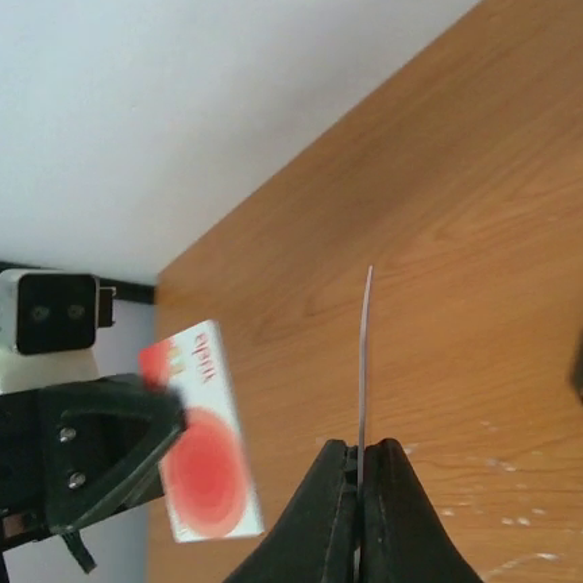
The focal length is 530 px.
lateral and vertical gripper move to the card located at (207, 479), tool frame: Left: 6.3 cm, down: 9.5 cm.
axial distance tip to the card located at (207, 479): 8.0 cm.
